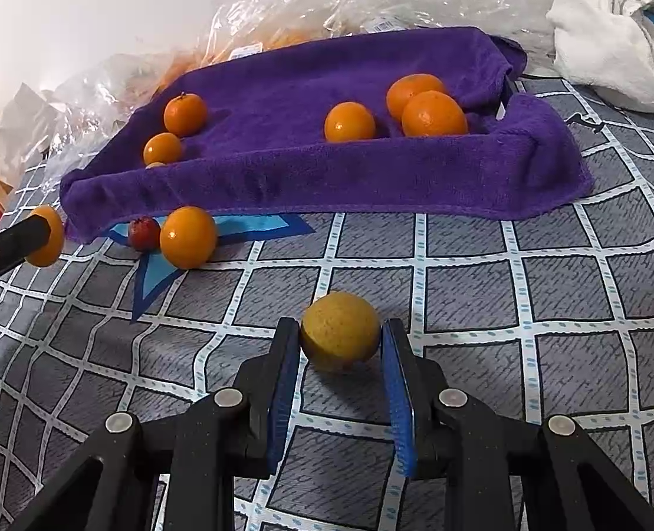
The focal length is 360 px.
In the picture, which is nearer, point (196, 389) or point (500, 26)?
point (196, 389)

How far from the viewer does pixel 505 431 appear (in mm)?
69

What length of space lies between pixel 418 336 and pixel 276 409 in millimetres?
71

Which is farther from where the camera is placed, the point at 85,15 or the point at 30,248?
the point at 85,15

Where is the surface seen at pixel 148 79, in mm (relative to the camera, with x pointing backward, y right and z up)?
(-390, -237, 237)

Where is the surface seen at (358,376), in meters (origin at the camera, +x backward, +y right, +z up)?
(-0.130, 0.011, -0.041)

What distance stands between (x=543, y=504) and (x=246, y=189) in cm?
19.4

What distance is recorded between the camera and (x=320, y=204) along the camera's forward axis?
193mm

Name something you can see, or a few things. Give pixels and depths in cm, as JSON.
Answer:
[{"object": "yellow fruit", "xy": [340, 332], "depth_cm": 11.4}, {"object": "small red fruit", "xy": [144, 233], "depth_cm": 20.6}]

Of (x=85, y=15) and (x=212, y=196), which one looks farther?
(x=85, y=15)

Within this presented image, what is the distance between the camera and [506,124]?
0.16 m

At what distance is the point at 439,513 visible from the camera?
0.09 m

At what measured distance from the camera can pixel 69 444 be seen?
129 millimetres

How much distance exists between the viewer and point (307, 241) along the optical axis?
0.19 metres

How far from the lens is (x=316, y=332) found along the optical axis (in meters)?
0.12

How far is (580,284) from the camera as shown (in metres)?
0.12

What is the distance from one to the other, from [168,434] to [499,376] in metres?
0.10
